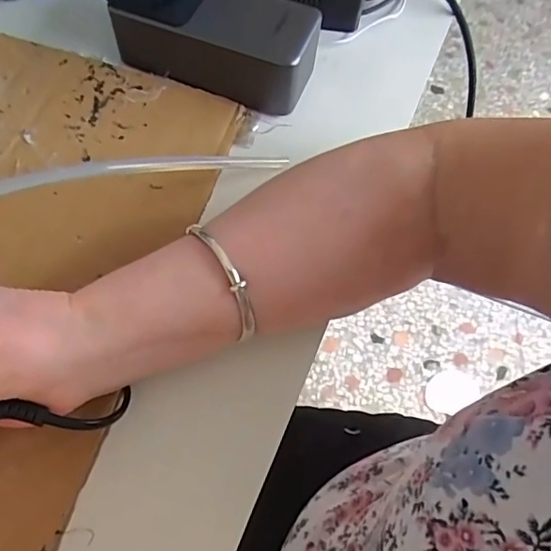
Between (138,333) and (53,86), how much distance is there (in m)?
0.215

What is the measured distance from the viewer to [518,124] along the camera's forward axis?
0.863ft

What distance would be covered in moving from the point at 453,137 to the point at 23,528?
277mm

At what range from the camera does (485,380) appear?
109.7 centimetres

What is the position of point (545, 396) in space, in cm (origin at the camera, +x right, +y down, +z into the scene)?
(10.7, 4.8, 22.1)

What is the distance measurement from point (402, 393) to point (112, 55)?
2.947ft

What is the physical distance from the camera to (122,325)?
0.737 ft

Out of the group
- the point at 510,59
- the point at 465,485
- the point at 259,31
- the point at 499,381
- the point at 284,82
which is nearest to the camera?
the point at 465,485

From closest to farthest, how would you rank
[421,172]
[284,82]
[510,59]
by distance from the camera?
[421,172], [284,82], [510,59]

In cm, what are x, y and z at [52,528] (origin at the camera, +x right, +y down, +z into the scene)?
(-10.5, 11.8, 24.4)

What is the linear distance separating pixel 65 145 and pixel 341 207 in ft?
0.624

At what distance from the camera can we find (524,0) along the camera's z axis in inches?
62.30

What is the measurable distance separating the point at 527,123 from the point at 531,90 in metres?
1.369

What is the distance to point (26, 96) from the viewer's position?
1.121 feet

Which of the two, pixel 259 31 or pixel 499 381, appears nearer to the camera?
pixel 259 31

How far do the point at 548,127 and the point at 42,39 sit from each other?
1.135ft

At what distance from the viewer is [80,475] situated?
0.255 metres

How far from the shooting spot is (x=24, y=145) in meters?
0.324

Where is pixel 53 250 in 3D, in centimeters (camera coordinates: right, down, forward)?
(-13.0, -1.5, 29.7)

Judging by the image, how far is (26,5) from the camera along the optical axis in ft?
1.232

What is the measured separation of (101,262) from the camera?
0.308 metres

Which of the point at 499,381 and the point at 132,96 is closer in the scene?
the point at 132,96

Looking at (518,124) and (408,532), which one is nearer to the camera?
(408,532)
